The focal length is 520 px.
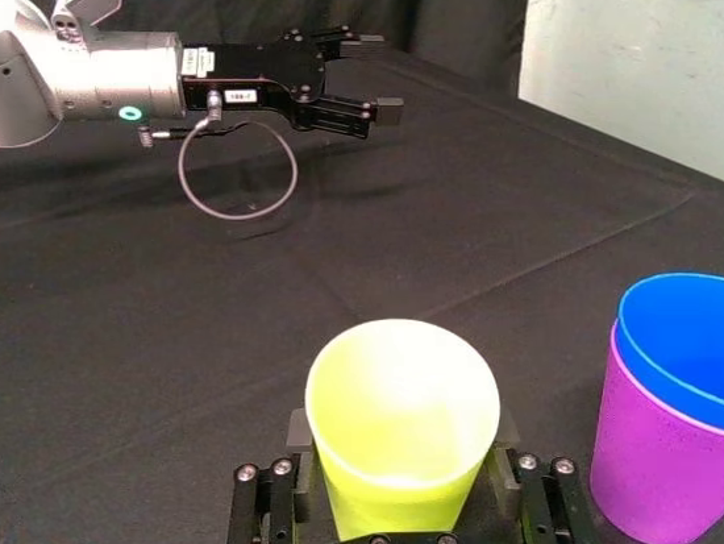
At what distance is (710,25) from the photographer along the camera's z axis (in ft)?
2.104

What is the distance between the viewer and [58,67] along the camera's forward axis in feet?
1.054

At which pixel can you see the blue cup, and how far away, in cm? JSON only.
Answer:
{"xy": [704, 343], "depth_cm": 19.5}

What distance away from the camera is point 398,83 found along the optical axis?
671 mm

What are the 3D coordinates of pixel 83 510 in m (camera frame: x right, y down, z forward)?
(-0.119, 0.102, 0.221)

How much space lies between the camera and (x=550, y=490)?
0.152 meters

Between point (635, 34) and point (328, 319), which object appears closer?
point (328, 319)

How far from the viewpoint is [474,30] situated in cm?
81.9

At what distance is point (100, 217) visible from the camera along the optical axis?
1.380ft

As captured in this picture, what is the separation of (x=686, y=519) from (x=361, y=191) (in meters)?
0.323

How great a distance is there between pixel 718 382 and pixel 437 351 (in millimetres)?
114

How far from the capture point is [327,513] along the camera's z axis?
213mm

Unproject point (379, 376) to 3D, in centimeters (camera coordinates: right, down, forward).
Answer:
(0.6, 3.7, 18.2)

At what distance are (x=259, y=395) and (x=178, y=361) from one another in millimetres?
56

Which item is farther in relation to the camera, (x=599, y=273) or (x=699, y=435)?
(x=599, y=273)

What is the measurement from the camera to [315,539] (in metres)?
0.206

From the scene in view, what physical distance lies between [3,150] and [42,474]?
43.5 centimetres

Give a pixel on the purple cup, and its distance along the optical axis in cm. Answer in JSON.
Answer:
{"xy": [665, 461], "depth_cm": 16.5}

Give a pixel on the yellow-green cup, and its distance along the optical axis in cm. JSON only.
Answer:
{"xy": [402, 435], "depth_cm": 19.2}

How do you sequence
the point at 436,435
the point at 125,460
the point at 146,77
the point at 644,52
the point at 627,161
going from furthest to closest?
1. the point at 644,52
2. the point at 627,161
3. the point at 146,77
4. the point at 125,460
5. the point at 436,435
